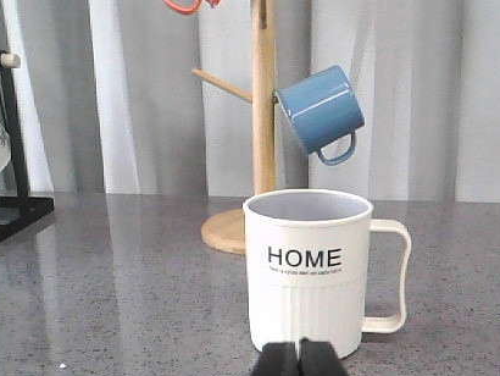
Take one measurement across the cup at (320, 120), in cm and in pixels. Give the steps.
Real size: about 6.7 cm
Edges: (295, 132), (358, 104)
Apparent size = sqrt((358 - 295)^2 + (132 - 104)^2) = 69 px
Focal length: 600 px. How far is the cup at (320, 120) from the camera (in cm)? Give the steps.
Distance from the camera = focal length * real size / apparent size = 600 * 6.7 / 69 = 58.3 cm
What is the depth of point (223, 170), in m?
0.781
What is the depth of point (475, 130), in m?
0.721
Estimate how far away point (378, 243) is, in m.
0.602
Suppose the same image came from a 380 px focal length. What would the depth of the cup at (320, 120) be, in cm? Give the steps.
Distance from the camera = focal length * real size / apparent size = 380 * 6.7 / 69 = 36.9 cm
